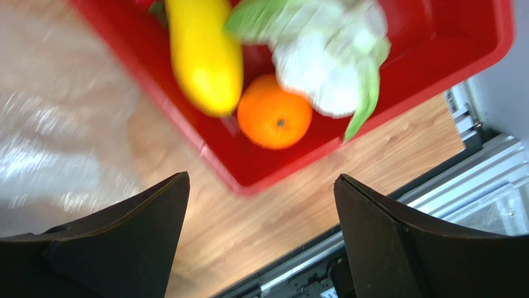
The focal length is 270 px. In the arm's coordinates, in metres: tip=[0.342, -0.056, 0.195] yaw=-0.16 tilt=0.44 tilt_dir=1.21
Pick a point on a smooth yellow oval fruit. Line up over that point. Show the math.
Smooth yellow oval fruit: pixel (206, 51)
Spot straight below the gripper: (249, 112)
Offset right in the picture ≈ -0.034 m
Offset up in the picture ≈ 0.057 m
Picture right, in the arm's axes = (cos(yaw), sin(yaw)) = (cos(-0.16), sin(-0.16)) = (0.987, -0.159)
Picture up, in the arm's axes = (-sin(yaw), cos(yaw)) = (0.159, 0.987)
Move = offset right × picture right + offset up × picture up = -0.034 × (0.987, -0.159) + 0.057 × (0.159, 0.987) = (-0.024, 0.062) m
New position = tip + move = (0.342, -0.056) + (-0.024, 0.062) = (0.318, 0.006) m
Length of the move = √((-0.024)² + 0.062²) = 0.066 m
Lined up before moving (within 0.02 m)? 0.066 ≥ 0.02, so no
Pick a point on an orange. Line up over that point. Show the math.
Orange: pixel (274, 112)
Spot straight below the gripper: (249, 112)
Offset right in the picture ≈ 0.023 m
Offset up in the picture ≈ 0.002 m
Picture right, in the arm's axes = (cos(yaw), sin(yaw)) = (cos(-0.16), sin(-0.16)) = (0.987, -0.159)
Picture up, in the arm's axes = (-sin(yaw), cos(yaw)) = (0.159, 0.987)
Move = offset right × picture right + offset up × picture up = 0.023 × (0.987, -0.159) + 0.002 × (0.159, 0.987) = (0.023, -0.002) m
New position = tip + move = (0.342, -0.056) + (0.023, -0.002) = (0.365, -0.058) m
Length of the move = √(0.023² + (-0.002)²) = 0.023 m
Lined up before moving (within 0.02 m)? 0.023 ≥ 0.02, so no
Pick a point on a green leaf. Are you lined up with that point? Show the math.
Green leaf: pixel (263, 21)
Spot straight below the gripper: (249, 112)
Offset right in the picture ≈ 0.011 m
Offset up in the picture ≈ 0.079 m
Picture right, in the arm's axes = (cos(yaw), sin(yaw)) = (cos(-0.16), sin(-0.16)) = (0.987, -0.159)
Picture up, in the arm's axes = (-sin(yaw), cos(yaw)) = (0.159, 0.987)
Move = offset right × picture right + offset up × picture up = 0.011 × (0.987, -0.159) + 0.079 × (0.159, 0.987) = (0.023, 0.076) m
New position = tip + move = (0.342, -0.056) + (0.023, 0.076) = (0.365, 0.020) m
Length of the move = √(0.023² + 0.076²) = 0.079 m
Lined up (within 0.02 m)? 0.079 ≥ 0.02, so no
